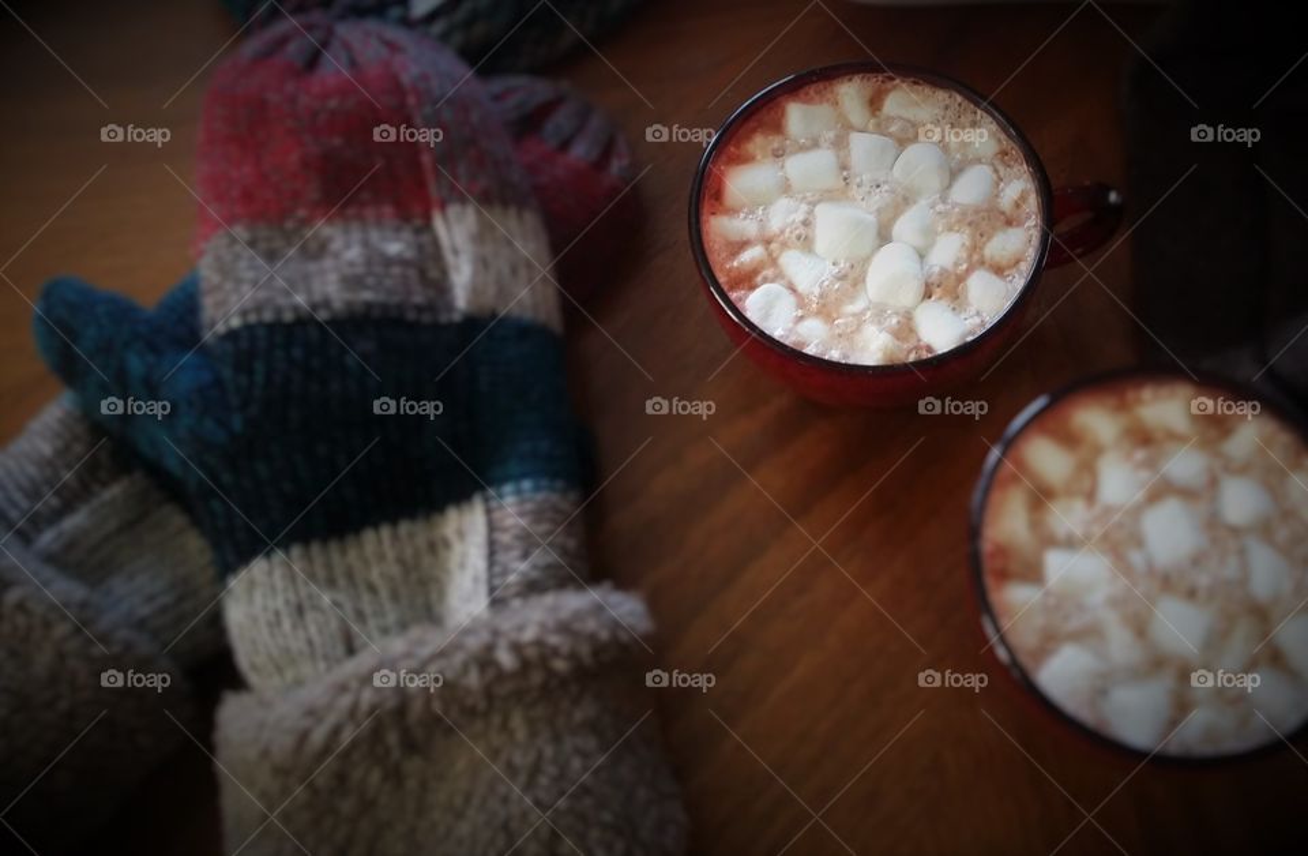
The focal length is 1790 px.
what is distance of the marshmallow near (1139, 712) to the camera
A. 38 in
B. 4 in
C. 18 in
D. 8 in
C. 18 in

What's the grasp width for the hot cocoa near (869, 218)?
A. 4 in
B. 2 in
A. 4 in

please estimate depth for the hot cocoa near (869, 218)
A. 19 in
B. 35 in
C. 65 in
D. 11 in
A. 19 in

